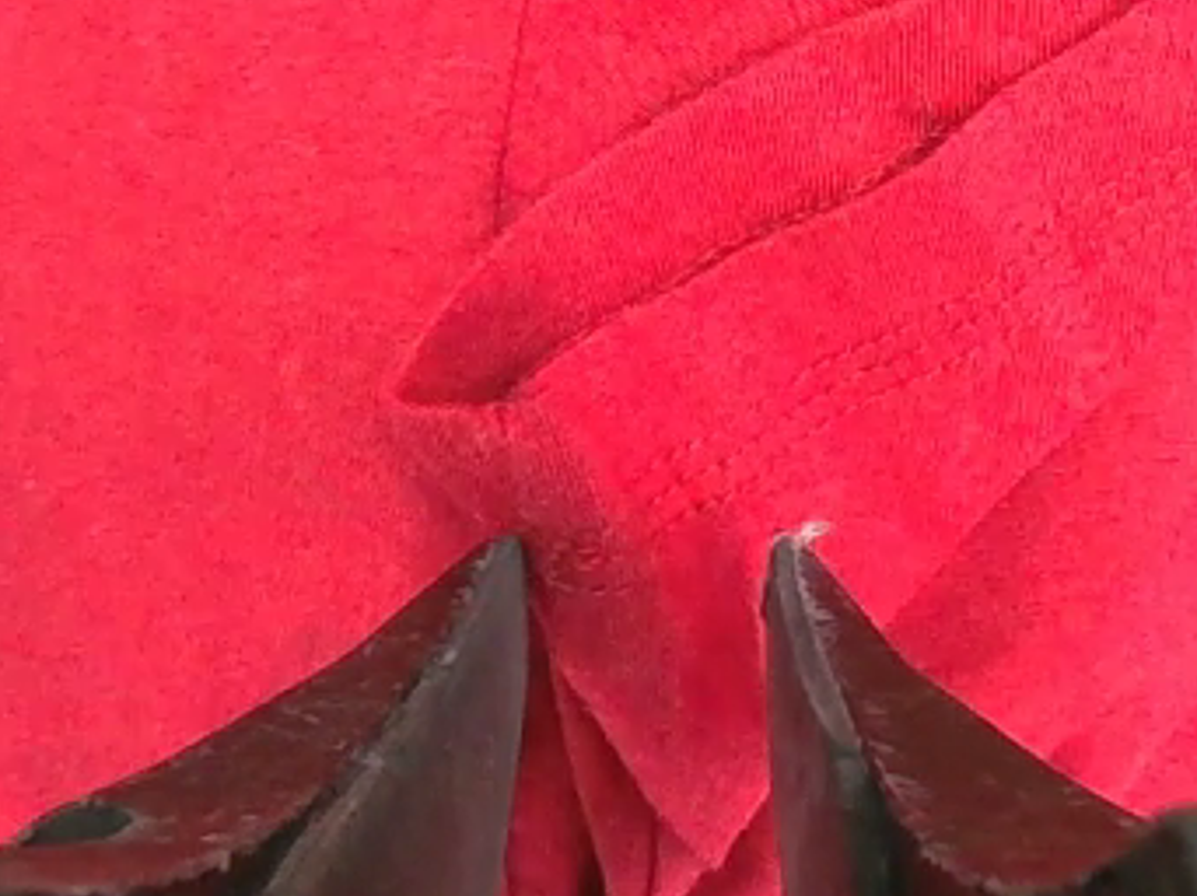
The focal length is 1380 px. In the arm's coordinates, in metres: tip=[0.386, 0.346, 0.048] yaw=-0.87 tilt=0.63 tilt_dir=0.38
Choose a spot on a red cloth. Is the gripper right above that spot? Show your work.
Red cloth: at (68, 96)
Where the gripper would land: (633, 556)
Gap right in the picture ≈ -0.057 m
Gap up in the picture ≈ 0.050 m
Picture right, in the arm's axes = (cos(yaw), sin(yaw)) = (cos(-0.87), sin(-0.87)) = (0.645, -0.764)
Picture up, in the arm's axes = (-sin(yaw), cos(yaw)) = (0.764, 0.645)
Move = gap right × picture right + gap up × picture up = -0.057 × (0.645, -0.764) + 0.050 × (0.764, 0.645) = (0.001, 0.076) m
New position = tip + move = (0.386, 0.346) + (0.001, 0.076) = (0.387, 0.422) m
Distance to move = √(0.001² + 0.076²) = 0.076 m
Lined up (within 0.02 m)? 0.076 ≥ 0.02, so no
